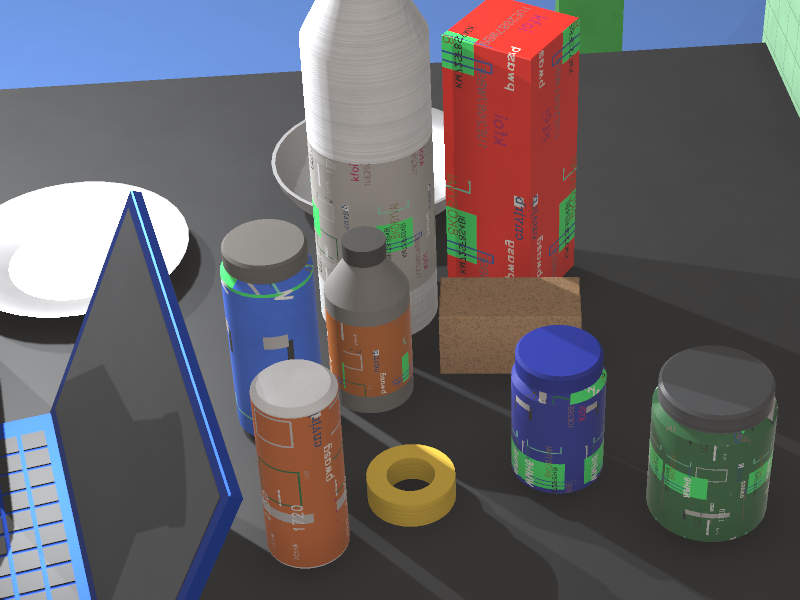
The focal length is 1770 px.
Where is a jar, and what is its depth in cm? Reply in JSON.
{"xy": [711, 443], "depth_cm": 106.5}
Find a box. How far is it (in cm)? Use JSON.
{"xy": [510, 140], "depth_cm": 123.8}
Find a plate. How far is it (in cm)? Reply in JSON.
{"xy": [71, 244], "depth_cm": 140.5}
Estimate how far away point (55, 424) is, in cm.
121.4
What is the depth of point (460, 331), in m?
1.240
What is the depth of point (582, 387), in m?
1.106
